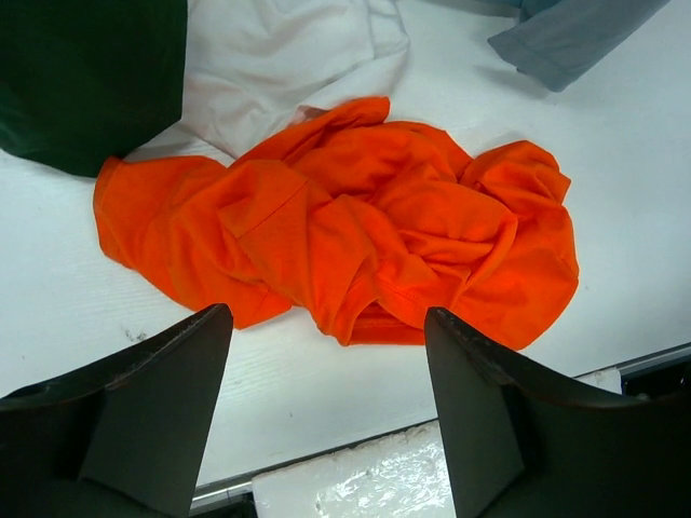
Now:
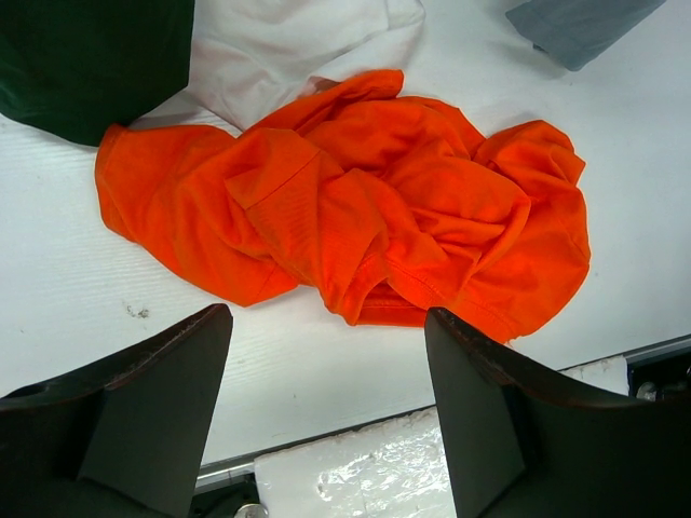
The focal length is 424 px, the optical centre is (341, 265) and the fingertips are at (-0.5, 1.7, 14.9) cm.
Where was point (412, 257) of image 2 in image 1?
[402, 277]
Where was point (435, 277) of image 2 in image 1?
[425, 296]
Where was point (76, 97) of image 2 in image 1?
[74, 133]
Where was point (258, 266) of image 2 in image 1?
[251, 290]
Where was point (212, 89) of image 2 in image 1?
[205, 119]
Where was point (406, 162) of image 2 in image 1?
[393, 185]
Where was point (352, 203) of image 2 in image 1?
[341, 228]
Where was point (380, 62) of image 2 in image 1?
[367, 89]
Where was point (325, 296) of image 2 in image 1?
[316, 318]
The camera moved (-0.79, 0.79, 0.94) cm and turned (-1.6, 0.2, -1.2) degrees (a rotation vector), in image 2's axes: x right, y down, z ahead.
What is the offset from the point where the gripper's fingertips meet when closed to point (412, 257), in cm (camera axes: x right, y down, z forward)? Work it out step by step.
Match in image 1: (402, 277)
Lens distortion: small
With the camera's turn undone = (402, 277) rotated by (1.6, -0.2, 1.2) degrees = (400, 266)
Shift in x = 400 - 412 = -12 px
Pixels from centre = 400 - 341 = 59 px
Depth = (focal length * move right - pixels from centre * move ahead) / shift = (424 * (-0.79) - 59 * 0.94) / (-12) = (-334.96 - 55.46) / (-12) = -390.42 / (-12) = 32.5 cm
Right of the camera = (x - centre x) * depth / focal length = (412 - 341) * 32.5 / 424 = 5.4 cm
Down from the camera = (y - centre y) * depth / focal length = (257 - 265) * 32.5 / 424 = -0.6 cm
Offset = (right, down, depth) - fingertips = (5.4, -0.6, 32.5) - (-0.5, 1.7, 14.9) = (5.9, -2.3, 17.6) cm
Between the fingers? no
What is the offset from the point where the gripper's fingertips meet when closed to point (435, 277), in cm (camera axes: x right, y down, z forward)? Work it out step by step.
Match in image 1: (425, 296)
Lens distortion: small
With the camera's turn undone = (425, 296) rotated by (1.6, -0.2, 1.2) degrees = (423, 286)
Shift in x = 423 - 435 = -12 px
Pixels from centre = 423 - 341 = 82 px
Depth = (focal length * move right - pixels from centre * move ahead) / shift = (424 * (-0.79) - 82 * 0.94) / (-12) = (-334.96 - 77.08) / (-12) = -412.04 / (-12) = 34.3 cm
Right of the camera = (x - centre x) * depth / focal length = (435 - 341) * 34.3 / 424 = 7.6 cm
Down from the camera = (y - centre y) * depth / focal length = (277 - 265) * 34.3 / 424 = 1.0 cm
Offset = (right, down, depth) - fingertips = (7.6, 1.0, 34.3) - (-0.5, 1.7, 14.9) = (8.1, -0.7, 19.4) cm
Between the fingers? no
